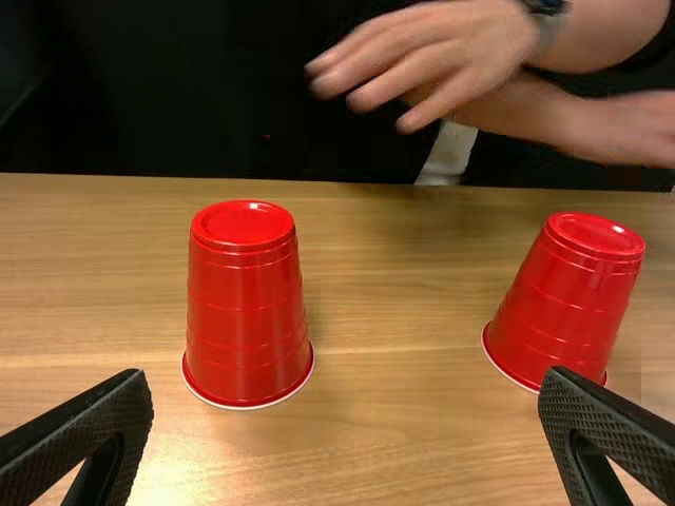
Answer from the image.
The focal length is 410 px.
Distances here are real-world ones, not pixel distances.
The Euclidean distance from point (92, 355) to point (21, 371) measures 4.2 centimetres.
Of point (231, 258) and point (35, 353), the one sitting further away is point (35, 353).
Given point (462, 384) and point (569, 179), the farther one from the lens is point (569, 179).
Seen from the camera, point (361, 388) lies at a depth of 29.0 centimetres.
